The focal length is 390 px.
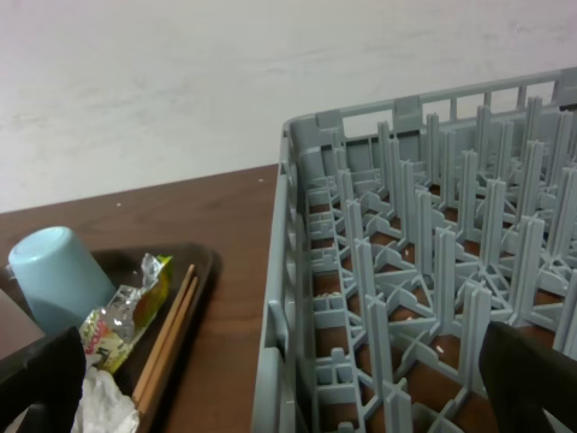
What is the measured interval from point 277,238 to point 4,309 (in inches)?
8.53

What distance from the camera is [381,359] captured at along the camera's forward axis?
219 millimetres

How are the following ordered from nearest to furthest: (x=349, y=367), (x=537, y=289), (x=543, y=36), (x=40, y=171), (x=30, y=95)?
(x=349, y=367), (x=537, y=289), (x=543, y=36), (x=30, y=95), (x=40, y=171)

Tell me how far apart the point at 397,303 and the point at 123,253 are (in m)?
0.320

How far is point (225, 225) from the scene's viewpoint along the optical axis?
1.578ft

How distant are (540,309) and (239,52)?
46.0 cm

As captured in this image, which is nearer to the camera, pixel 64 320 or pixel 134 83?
pixel 64 320

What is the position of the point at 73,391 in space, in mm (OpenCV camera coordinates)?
(-52, 43, 94)

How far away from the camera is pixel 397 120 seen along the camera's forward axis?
467 millimetres

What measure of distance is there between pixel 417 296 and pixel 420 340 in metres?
0.051

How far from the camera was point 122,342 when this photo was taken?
31.8 centimetres

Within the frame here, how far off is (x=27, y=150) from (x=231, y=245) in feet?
1.355

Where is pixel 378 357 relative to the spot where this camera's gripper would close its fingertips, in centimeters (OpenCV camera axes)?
(5.2, 4.5, 12.5)

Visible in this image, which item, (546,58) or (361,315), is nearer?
(361,315)

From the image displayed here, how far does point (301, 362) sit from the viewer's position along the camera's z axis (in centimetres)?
22.7

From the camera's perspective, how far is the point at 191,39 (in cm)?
52.5

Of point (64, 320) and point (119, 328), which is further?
point (64, 320)

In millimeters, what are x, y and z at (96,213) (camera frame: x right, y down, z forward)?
(-290, -5, 584)

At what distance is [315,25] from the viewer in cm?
51.7

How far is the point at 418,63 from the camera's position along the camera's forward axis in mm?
538

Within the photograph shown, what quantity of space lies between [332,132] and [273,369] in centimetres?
36.2

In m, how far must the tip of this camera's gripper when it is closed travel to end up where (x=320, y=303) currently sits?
0.231

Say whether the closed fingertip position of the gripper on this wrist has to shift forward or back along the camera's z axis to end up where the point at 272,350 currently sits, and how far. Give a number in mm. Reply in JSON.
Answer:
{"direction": "forward", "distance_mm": 82}

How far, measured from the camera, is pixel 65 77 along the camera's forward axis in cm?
55.1

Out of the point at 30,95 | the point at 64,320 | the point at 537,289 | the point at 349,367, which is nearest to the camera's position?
the point at 349,367

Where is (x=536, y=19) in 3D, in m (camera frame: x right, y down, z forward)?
(0.325, -0.258, 0.510)

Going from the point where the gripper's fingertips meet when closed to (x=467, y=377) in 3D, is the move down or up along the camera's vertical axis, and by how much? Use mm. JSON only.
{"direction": "down", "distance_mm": 62}
